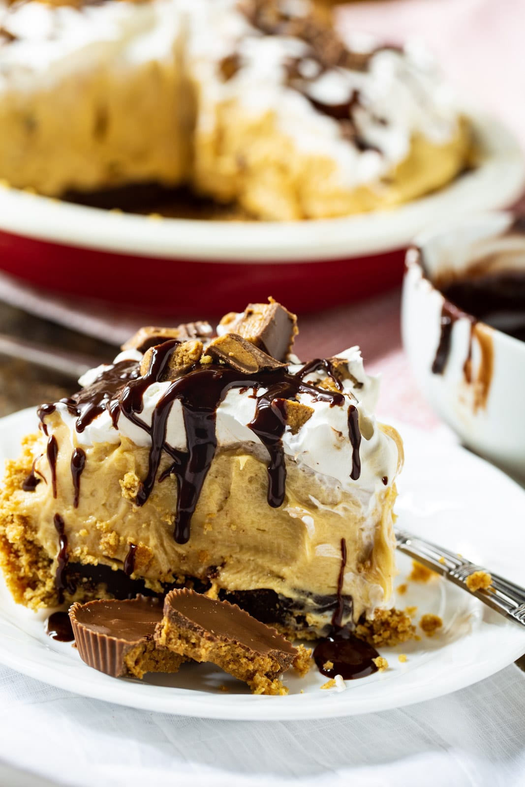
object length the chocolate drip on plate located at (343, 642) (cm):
4
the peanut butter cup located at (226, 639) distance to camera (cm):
36
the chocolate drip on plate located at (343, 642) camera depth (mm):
392
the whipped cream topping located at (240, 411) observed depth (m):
0.38
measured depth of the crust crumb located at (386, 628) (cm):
39
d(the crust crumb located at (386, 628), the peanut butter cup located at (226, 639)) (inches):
2
